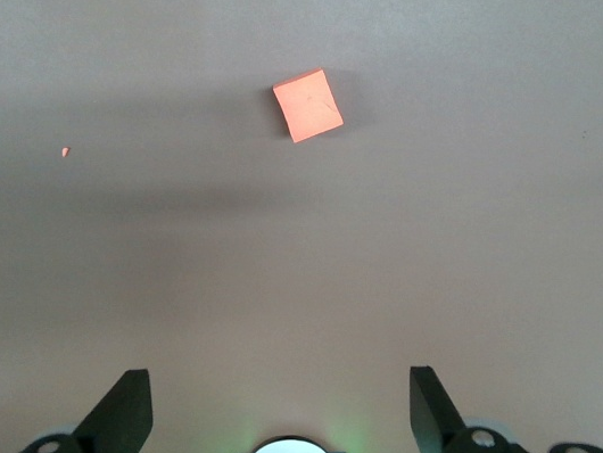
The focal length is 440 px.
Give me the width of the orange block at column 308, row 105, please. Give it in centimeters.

Approx. 6 cm

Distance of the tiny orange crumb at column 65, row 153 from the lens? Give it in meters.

Approx. 0.55 m

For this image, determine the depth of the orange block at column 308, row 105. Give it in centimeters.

Approx. 48 cm

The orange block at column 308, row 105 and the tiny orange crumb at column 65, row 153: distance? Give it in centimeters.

Approx. 31 cm

